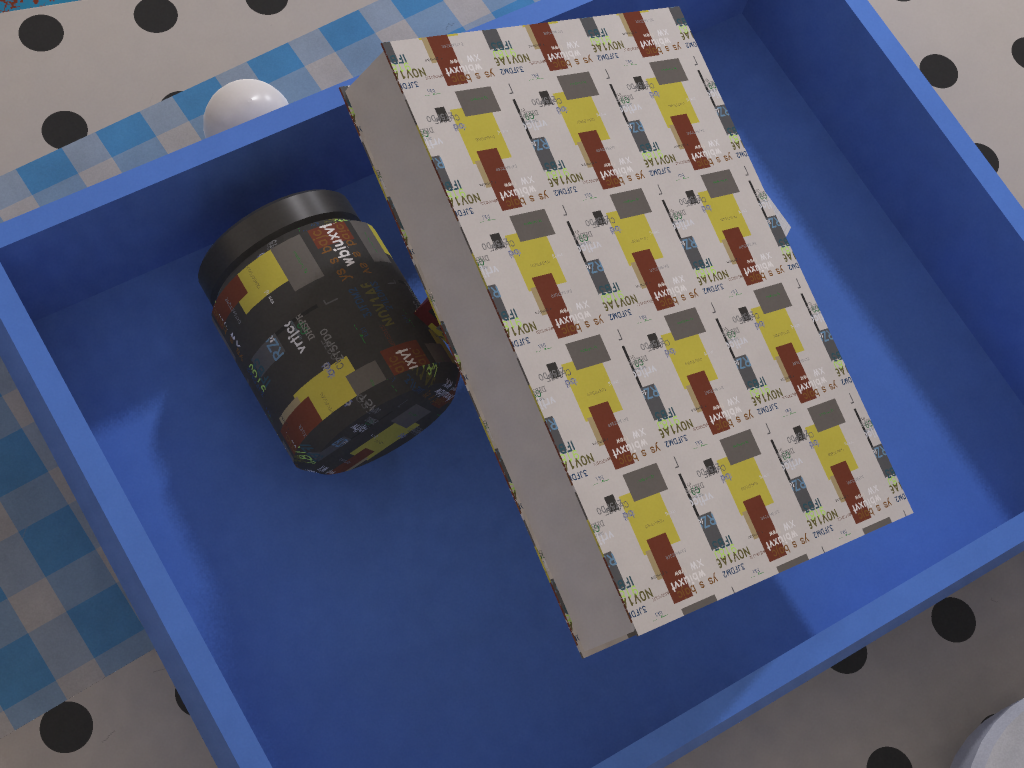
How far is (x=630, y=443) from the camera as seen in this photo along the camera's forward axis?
612 millimetres

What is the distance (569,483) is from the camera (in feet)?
1.95

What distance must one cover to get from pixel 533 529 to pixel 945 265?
0.919ft

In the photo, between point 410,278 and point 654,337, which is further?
point 410,278

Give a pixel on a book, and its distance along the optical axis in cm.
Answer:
(622, 312), 63.3 cm

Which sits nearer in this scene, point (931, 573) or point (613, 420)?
point (613, 420)

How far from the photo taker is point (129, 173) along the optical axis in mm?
680

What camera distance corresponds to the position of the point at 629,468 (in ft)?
1.99

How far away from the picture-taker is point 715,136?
697 mm

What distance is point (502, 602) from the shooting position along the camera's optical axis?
27.94 inches

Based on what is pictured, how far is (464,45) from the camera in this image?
63.8 cm

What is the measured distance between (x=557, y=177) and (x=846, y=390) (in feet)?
0.48

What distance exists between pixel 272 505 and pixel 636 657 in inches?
6.40

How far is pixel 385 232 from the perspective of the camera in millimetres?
769

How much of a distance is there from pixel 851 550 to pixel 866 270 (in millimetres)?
138

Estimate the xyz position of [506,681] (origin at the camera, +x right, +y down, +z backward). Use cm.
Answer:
(-0.2, 12.0, -69.7)

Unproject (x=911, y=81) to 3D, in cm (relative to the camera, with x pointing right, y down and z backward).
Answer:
(17.6, -13.3, -75.8)

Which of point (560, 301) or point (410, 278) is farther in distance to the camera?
point (410, 278)
